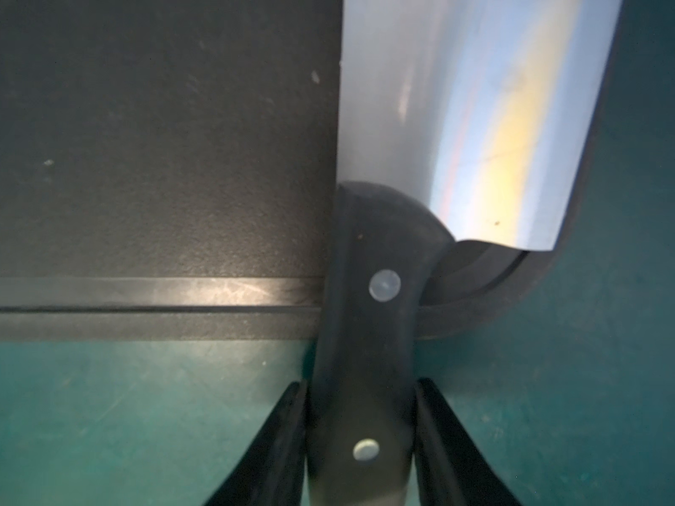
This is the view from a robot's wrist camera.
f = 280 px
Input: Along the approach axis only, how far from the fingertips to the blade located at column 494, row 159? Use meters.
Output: 0.012m
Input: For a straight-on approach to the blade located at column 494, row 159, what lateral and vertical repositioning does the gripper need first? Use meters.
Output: Right by 0.032m / up by 0.074m
